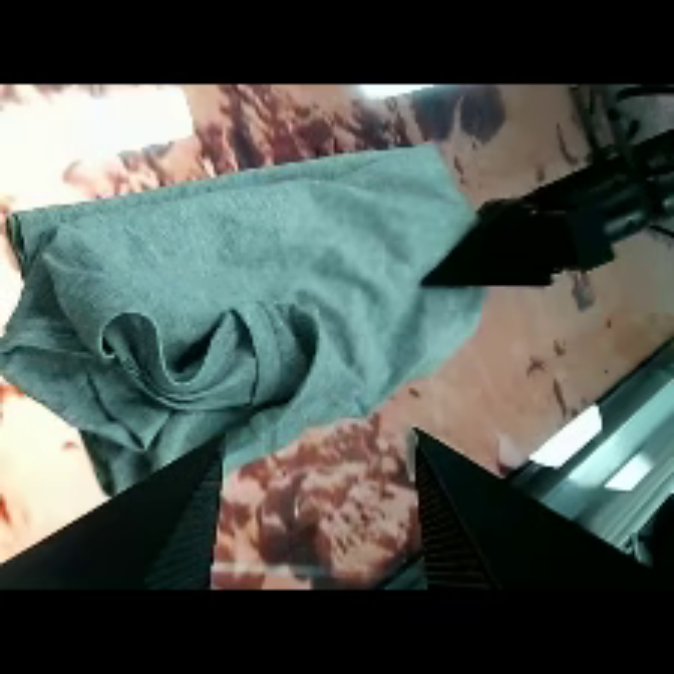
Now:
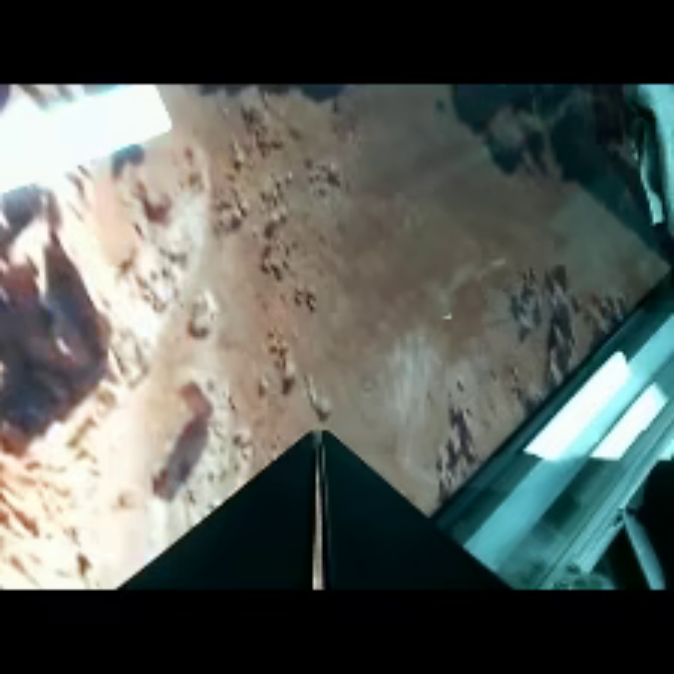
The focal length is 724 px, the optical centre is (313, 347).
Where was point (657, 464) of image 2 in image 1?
[669, 499]
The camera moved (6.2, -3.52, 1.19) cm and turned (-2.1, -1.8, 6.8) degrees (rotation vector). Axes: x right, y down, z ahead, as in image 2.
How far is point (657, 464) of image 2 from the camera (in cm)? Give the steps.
Match in image 1: (669, 499)
Lens distortion: small
Without the rotation = (669, 499) rotated by (2.1, 1.8, -6.8) degrees = (710, 429)
Shift in x = 710 - 657 = 53 px
Pixels from centre = 710 - 313 = 397 px
Depth = (focal length * move right - pixels from centre * move ahead) / shift = (724 * 6.2 - 397 * 1.19) / 53 = (4488.8 - 472.43) / 53 = 4016.37 / 53 = 75.8 cm
